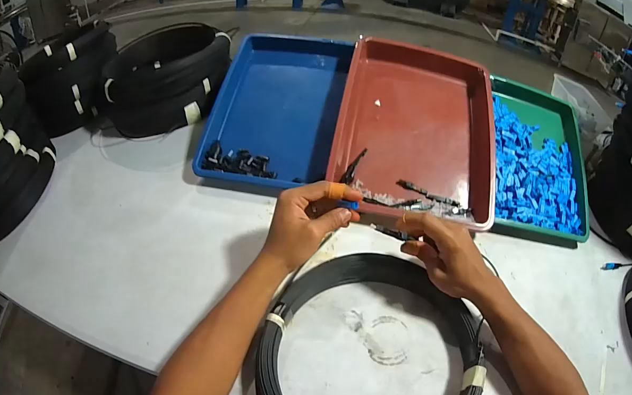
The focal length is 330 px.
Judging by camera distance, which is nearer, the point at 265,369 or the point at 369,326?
the point at 265,369

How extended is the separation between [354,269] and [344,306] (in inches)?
2.00

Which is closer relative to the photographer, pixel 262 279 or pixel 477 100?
pixel 262 279

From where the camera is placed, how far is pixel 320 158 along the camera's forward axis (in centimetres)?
54.6

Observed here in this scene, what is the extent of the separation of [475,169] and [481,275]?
242 millimetres

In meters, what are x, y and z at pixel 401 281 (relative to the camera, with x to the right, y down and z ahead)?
(0.112, 0.110, 0.409)

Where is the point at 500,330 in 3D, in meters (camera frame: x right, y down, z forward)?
(0.216, 0.155, 0.318)

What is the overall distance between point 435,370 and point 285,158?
394 mm

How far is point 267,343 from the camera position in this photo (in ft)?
1.055

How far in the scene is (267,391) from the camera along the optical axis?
28.6cm

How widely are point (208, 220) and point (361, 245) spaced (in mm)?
233

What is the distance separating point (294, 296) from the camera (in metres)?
0.367

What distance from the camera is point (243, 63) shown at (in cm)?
60.0

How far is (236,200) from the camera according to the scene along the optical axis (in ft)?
1.688

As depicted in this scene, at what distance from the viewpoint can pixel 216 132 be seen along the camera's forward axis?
55.2 centimetres

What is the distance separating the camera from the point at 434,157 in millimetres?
537

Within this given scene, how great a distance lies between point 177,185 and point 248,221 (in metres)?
0.154

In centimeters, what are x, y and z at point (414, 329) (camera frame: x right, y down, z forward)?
(12.4, 16.6, 37.7)

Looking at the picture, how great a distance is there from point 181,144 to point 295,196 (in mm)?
355

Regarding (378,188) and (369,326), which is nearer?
(369,326)

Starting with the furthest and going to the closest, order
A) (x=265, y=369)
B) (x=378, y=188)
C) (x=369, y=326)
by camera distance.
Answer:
1. (x=378, y=188)
2. (x=369, y=326)
3. (x=265, y=369)

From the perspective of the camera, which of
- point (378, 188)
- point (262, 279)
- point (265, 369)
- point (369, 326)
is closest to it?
point (265, 369)

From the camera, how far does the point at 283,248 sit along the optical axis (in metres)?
0.343
